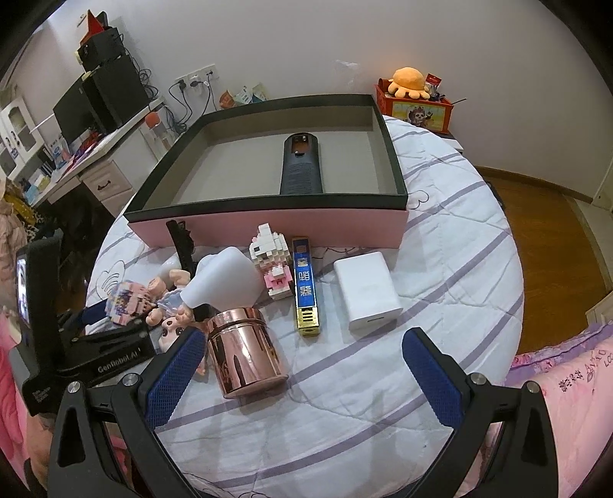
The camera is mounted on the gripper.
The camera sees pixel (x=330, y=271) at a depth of 19.5 centimetres.
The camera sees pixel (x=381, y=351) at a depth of 15.2 centimetres.
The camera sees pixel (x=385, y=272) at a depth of 16.5 centimetres.
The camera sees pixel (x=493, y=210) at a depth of 20.0 centimetres.
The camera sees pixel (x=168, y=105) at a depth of 96.0 centimetres.
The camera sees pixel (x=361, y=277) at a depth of 16.6 centimetres.
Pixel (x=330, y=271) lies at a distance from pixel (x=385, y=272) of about 4.8 centimetres.
